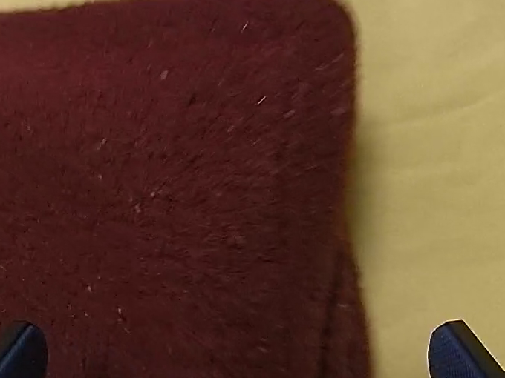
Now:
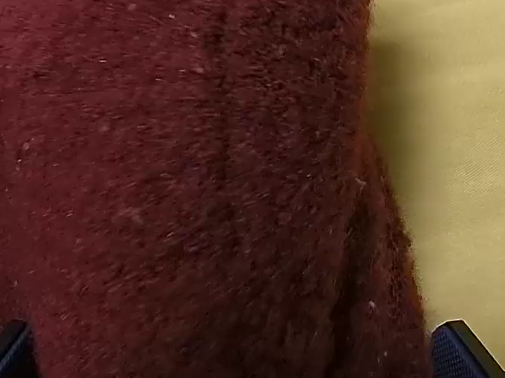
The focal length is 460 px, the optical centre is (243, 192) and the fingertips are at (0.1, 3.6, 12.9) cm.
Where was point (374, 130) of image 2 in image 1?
[340, 205]
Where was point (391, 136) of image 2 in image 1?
[350, 209]
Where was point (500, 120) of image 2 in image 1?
[423, 204]
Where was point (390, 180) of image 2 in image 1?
[348, 238]
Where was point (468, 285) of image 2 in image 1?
[395, 306]
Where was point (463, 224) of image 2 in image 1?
[392, 268]
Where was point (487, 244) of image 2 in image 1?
[408, 281]
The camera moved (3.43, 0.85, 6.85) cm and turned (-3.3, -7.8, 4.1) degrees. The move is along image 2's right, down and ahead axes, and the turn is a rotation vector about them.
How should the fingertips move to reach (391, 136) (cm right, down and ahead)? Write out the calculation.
In image 1: (350, 209)
Lens distortion: too large to triangulate
Estimated depth: about 12.7 cm
Right of the camera = (x - centre x) * depth / focal length = (391 - 243) * 12.7 / 460 = 4.1 cm
Down from the camera = (y - centre y) * depth / focal length = (136 - 192) * 12.7 / 460 = -1.5 cm
From the fingertips = (right, down, depth) - fingertips = (4.1, -1.5, 12.7) - (0.1, 3.6, 12.9) = (4.0, -5.1, -0.2) cm
If I closed now, would that point be between the fingertips? no
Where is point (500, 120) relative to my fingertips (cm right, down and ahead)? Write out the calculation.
In image 1: (423, 204)
Lens distortion: too large to triangulate
Estimated depth: about 11.7 cm
Right of the camera: about 7.4 cm
Down from the camera: about -2.1 cm
From the fingertips = (right, down, depth) - fingertips = (7.4, -2.1, 11.7) - (0.1, 3.6, 12.9) = (7.3, -5.7, -1.2) cm
If I closed now, would that point be between the fingertips? no
